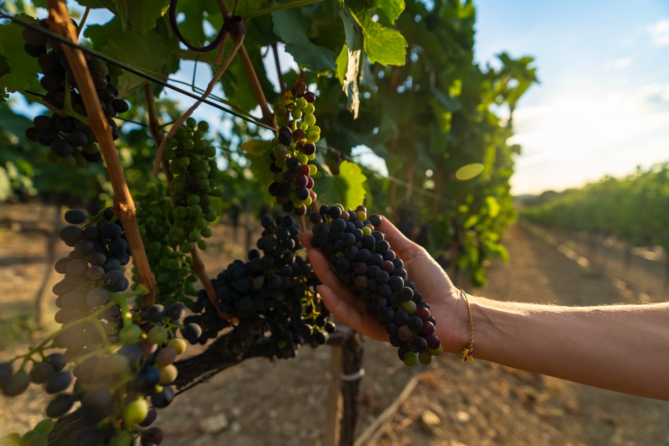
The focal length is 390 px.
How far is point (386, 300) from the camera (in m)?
0.333
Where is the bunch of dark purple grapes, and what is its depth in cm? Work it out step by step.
Location: (376, 279)
Endpoints: (326, 206), (431, 356)
Span in pixels = sqrt((431 - 326)**2 + (356 - 206)**2) = 183 px
Physical span ~ 16.3 cm
Depth = focal length * physical span / span in pixels = 390 * 16.3 / 183 = 34.7 cm
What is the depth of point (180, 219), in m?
0.349
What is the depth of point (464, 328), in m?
0.410
